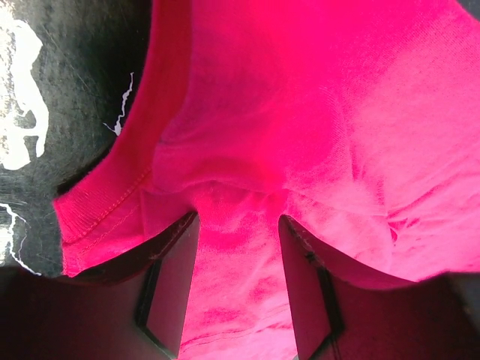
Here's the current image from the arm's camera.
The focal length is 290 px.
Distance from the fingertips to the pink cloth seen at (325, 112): 0.068 meters.
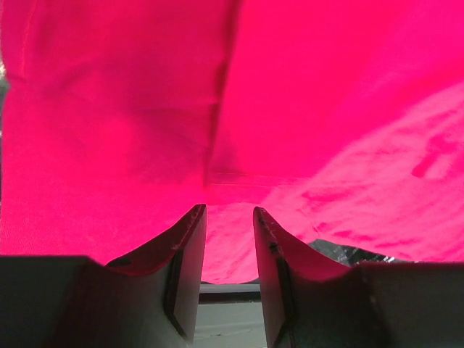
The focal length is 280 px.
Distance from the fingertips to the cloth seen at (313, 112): 0.070 meters.
